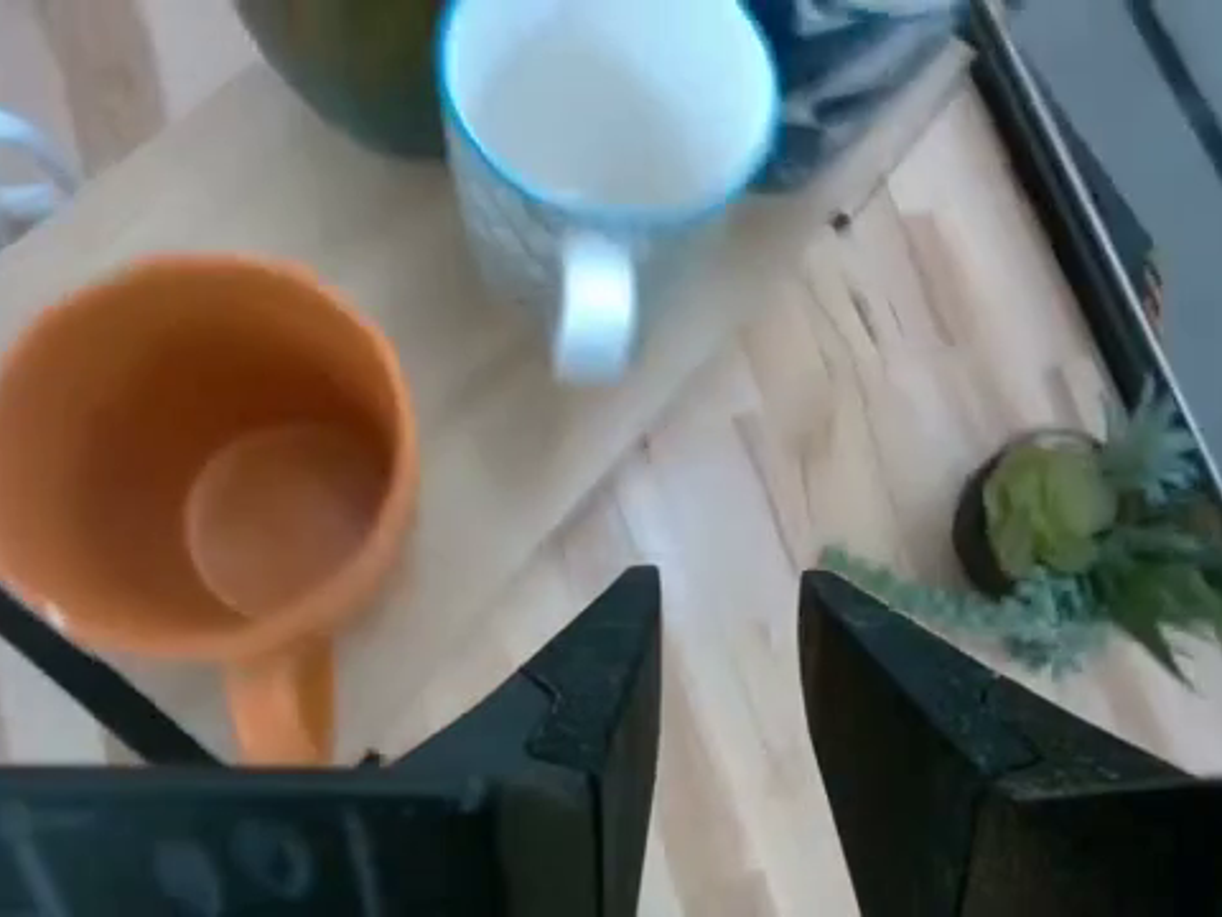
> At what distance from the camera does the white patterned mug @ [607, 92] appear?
20.4 centimeters, roughly.
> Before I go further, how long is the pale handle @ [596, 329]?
It's about 3.9 centimeters long.
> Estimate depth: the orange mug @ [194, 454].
Looks like 24.8 centimeters.
